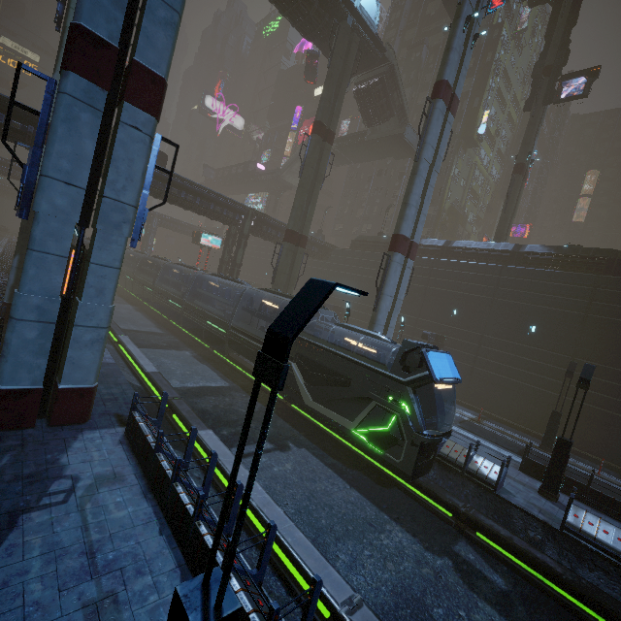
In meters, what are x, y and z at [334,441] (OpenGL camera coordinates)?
(1.14, -6.30, -14.88)

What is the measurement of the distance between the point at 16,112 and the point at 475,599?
31.7 meters

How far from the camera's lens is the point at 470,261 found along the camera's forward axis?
28.2 metres

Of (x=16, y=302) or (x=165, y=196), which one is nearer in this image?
(x=16, y=302)

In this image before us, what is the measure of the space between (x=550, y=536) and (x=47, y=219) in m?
17.8

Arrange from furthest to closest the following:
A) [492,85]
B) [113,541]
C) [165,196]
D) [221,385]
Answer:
[492,85], [221,385], [165,196], [113,541]

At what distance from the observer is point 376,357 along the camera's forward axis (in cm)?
1466

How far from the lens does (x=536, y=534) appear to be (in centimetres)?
1059

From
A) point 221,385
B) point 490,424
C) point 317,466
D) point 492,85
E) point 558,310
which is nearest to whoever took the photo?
point 317,466

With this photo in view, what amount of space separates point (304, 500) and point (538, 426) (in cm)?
2130

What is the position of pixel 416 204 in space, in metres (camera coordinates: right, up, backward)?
(6.28, 6.28, -18.34)

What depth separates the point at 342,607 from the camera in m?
6.16

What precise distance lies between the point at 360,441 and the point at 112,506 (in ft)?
30.1

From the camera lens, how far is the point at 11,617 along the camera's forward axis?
14.4 feet

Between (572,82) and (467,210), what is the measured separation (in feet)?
68.3

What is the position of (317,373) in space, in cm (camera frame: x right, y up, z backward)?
(35, -300, -1490)

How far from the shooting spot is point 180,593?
2871mm

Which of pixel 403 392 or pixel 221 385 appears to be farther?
pixel 221 385

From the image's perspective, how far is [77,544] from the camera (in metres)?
5.64

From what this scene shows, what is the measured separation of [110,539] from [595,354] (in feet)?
91.7

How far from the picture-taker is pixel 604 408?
805 inches

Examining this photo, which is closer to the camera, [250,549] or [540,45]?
[250,549]

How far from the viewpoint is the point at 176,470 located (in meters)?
6.75
